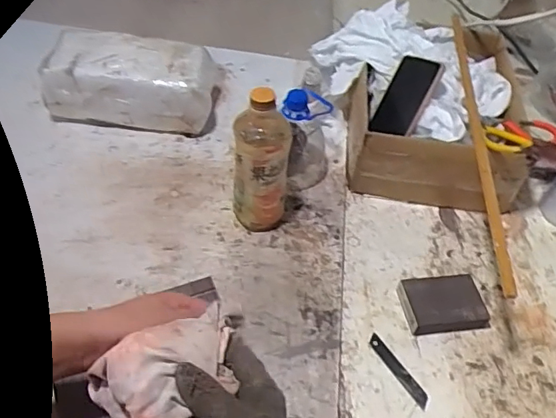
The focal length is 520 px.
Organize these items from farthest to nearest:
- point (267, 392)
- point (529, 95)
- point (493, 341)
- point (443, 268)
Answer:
point (529, 95) → point (443, 268) → point (493, 341) → point (267, 392)

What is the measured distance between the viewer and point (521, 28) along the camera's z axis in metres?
1.134

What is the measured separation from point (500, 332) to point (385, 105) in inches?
16.45

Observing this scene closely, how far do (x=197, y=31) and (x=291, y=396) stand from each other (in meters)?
1.088

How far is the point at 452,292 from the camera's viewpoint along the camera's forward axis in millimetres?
706

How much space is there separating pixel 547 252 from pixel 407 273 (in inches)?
9.52

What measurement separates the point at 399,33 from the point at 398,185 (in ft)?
0.890

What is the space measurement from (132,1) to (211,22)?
0.212 m

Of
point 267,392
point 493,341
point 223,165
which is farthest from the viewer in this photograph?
point 223,165

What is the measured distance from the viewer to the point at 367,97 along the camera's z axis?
92.1cm

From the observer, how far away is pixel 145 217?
756 mm

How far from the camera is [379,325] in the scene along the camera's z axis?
0.687 m

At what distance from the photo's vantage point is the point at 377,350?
0.663 meters

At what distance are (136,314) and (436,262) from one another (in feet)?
1.548

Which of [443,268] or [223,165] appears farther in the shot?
[223,165]

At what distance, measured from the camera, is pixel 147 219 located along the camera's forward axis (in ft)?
2.466

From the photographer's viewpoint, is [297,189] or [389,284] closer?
[389,284]

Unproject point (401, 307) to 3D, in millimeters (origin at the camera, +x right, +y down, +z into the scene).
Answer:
(168, 133, 709)

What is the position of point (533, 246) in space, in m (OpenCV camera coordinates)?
(0.399, 0.058, 0.818)

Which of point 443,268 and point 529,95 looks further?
point 529,95

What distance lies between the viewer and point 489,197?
70.8 cm

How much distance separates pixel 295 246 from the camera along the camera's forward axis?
74.7cm

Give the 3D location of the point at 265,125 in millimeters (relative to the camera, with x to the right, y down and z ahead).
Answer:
(-16, -102, 641)
